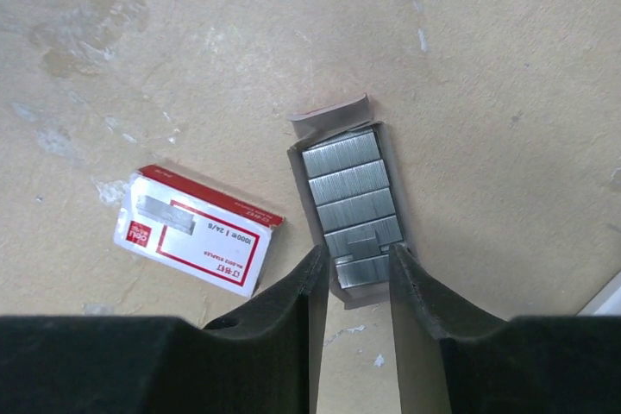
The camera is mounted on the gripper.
How wide must the gripper open to fit around the red-and-white box at (197, 233)? Round it.
4 centimeters.
Please tell me how long the red-and-white box at (197, 233) is.
A: 42 centimeters
B: 12 centimeters
C: 23 centimeters
D: 7 centimeters
D
Could you tell me how far apart the red-and-white box at (197, 233) and the staples at (352, 203) really are?
A: 3 centimeters
B: 7 centimeters
B
